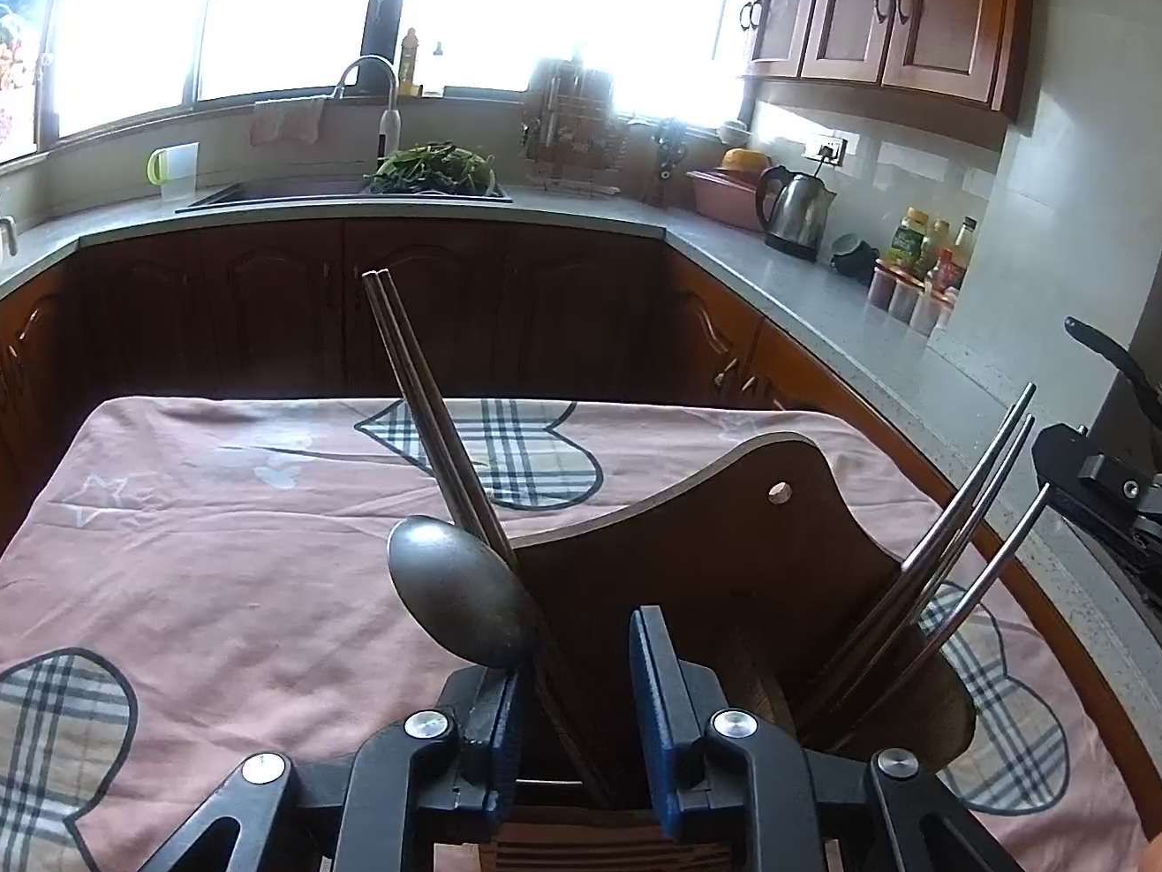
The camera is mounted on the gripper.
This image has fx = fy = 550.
3.1cm: is the metal spoon wider than that? (yes/no)
Answer:
No
Which of the kettle or the brown wooden utensil holder is the shorter distance from the camera?
Answer:
brown wooden utensil holder
Out of the pink table cloth and the metal spoon, which one is the farther away?
Answer:
pink table cloth
How far does the grey counter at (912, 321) lie from the point of view of this shot (cm)? Leave out the unit.
Answer:
87.7
